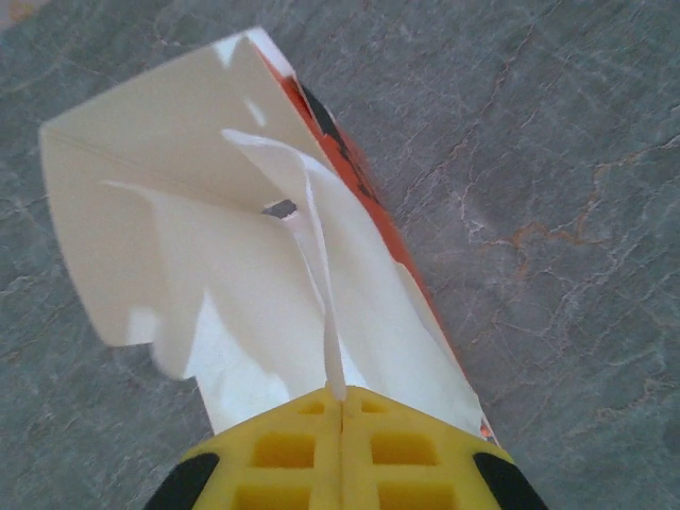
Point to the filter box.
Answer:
[128, 191]

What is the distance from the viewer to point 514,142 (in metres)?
0.199

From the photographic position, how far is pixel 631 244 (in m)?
0.186

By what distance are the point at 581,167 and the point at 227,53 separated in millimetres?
175

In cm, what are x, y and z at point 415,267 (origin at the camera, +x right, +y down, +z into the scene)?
(3.4, 0.7, 19.6)

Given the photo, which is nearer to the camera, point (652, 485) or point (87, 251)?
point (87, 251)

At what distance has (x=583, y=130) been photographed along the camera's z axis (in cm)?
19.6

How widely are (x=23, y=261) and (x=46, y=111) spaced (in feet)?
0.288

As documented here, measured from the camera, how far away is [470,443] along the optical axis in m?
0.066

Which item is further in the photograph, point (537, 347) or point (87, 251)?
point (537, 347)

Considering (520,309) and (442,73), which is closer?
(520,309)

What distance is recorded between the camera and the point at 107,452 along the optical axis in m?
0.205

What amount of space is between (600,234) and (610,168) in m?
0.032

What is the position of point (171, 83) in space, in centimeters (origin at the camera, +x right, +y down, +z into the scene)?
(-3.6, -3.5, 8.7)

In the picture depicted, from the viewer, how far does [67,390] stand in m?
0.212

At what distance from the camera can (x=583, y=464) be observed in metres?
0.176

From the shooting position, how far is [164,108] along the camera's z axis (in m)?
0.091

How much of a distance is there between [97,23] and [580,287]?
0.980 ft
